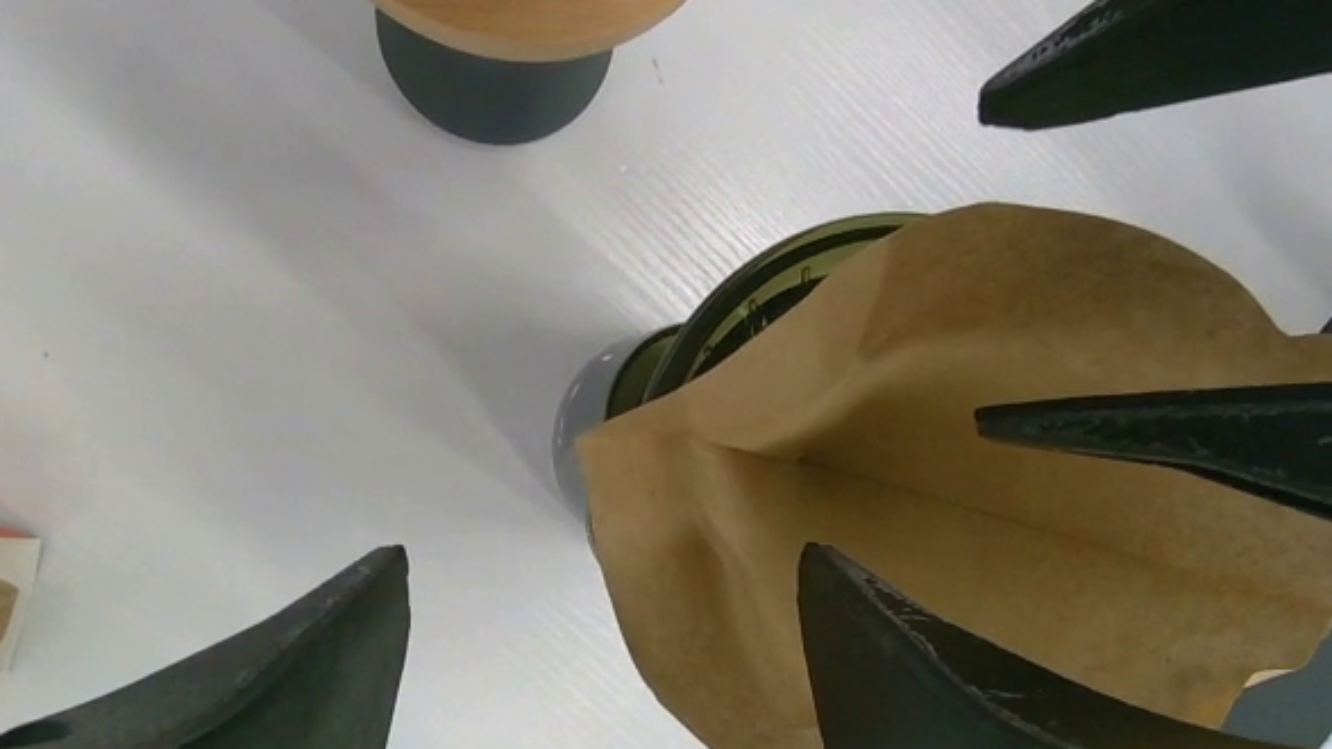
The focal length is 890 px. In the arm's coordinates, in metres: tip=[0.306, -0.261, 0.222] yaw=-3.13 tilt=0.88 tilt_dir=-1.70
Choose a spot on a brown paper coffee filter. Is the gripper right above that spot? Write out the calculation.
Brown paper coffee filter: at (1158, 586)
Where the gripper would land: (524, 496)
Gap right in the image ≈ 0.108 m
Gap up in the image ≈ -0.008 m
Image right, in the arm's axes = (cos(yaw), sin(yaw)) = (cos(-3.13), sin(-3.13)) = (-1.000, -0.012)
Image up, in the arm's axes = (-sin(yaw), cos(yaw)) = (0.012, -1.000)
Move = gap right × image right + gap up × image up = 0.108 × (-1.000, -0.012) + (-0.008) × (0.012, -1.000) = (-0.108, 0.007) m
New position = tip + move = (0.306, -0.261) + (-0.108, 0.007) = (0.198, -0.254) m
Length of the move = √((-0.108)² + 0.007²) = 0.108 m
Lined up (within 0.02 m)? 0.108 ≥ 0.02, so no
